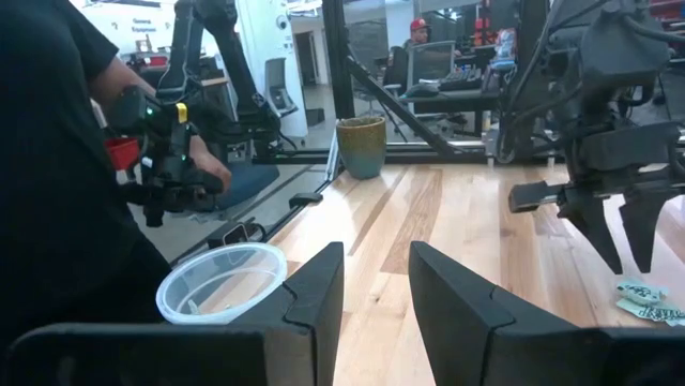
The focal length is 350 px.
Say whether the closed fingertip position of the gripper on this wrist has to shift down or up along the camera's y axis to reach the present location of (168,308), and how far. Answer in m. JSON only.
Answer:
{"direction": "down", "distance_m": 0.070}

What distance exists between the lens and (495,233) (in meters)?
0.463

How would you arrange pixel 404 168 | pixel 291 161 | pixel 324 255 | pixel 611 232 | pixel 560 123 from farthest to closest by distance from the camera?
pixel 291 161
pixel 404 168
pixel 611 232
pixel 560 123
pixel 324 255

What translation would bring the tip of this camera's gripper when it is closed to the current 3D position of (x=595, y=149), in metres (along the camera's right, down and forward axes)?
(0.217, -0.059, 0.201)

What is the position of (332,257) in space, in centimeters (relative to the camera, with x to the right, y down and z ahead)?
(-0.3, 1.7, 9.2)

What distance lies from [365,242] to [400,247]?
5.1 cm

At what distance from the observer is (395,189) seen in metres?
0.651

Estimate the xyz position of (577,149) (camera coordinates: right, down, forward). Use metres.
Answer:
(0.231, -0.044, 0.341)

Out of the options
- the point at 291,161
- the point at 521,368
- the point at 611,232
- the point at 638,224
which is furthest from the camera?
the point at 291,161

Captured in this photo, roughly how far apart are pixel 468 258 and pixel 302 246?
22.3 cm

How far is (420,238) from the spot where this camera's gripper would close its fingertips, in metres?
0.380

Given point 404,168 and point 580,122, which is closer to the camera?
point 580,122

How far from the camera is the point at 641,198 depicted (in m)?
0.321

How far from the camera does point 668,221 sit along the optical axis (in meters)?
0.438

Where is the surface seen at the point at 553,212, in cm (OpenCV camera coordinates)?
(30.2, 2.6, 49.5)

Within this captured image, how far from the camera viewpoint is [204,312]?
31.8 centimetres

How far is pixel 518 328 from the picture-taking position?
0.056 metres

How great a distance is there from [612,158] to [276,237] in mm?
420

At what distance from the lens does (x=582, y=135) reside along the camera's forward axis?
1.091ft

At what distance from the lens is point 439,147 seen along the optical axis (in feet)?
2.468

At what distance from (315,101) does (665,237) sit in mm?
4553

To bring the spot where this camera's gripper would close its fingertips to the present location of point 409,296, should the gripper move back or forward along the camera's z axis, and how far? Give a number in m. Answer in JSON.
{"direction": "forward", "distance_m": 0.259}

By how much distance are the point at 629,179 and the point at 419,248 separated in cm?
32.5

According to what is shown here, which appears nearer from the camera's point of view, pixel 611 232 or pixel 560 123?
pixel 560 123

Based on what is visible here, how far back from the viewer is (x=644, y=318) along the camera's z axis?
301 millimetres

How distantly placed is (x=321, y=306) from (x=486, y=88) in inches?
51.12

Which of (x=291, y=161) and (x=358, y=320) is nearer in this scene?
(x=358, y=320)
